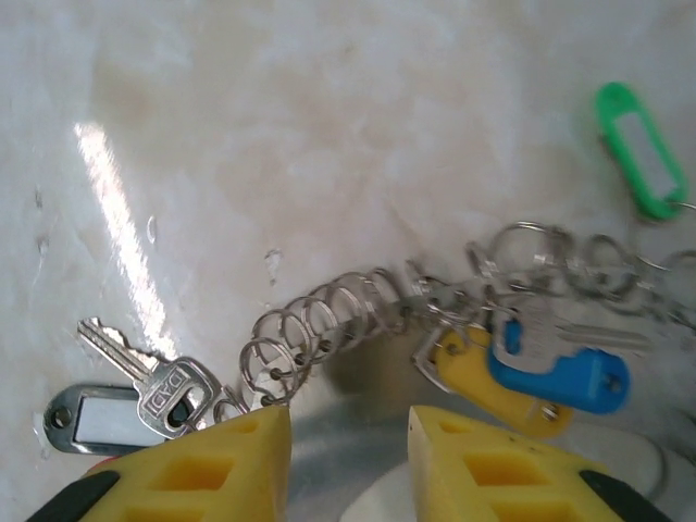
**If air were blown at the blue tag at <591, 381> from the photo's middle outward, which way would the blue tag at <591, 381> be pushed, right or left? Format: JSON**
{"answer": "right"}

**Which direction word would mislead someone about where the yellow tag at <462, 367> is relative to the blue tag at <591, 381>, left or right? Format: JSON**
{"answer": "right"}

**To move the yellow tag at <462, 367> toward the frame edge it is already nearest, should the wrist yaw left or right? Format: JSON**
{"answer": "left"}

